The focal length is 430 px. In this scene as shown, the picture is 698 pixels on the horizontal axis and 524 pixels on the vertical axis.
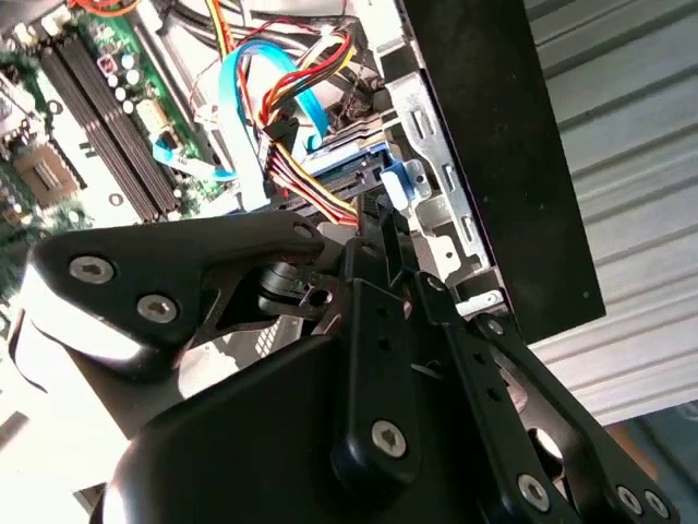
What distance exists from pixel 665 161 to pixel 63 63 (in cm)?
43.7

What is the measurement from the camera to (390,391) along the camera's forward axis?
7.5 cm

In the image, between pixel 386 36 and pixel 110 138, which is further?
pixel 110 138

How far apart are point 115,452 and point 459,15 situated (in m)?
0.147

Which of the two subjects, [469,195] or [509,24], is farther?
[469,195]

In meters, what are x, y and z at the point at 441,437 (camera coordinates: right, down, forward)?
(0.017, 0.033, 0.080)

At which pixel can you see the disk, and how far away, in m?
(337, 158), 0.184 m

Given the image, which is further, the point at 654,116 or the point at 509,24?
the point at 654,116

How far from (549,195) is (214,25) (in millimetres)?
192

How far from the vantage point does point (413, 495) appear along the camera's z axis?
0.067 meters

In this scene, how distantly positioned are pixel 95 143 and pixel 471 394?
328mm

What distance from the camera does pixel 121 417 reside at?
0.065m

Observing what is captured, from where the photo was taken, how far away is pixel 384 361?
8.1cm

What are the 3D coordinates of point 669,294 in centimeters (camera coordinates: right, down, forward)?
(27.5, 2.9, 36.5)

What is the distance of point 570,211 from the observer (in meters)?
0.161

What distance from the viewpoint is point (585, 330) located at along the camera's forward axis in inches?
15.08

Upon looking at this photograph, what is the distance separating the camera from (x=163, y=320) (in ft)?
0.232

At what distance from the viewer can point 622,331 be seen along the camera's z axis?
0.382 m
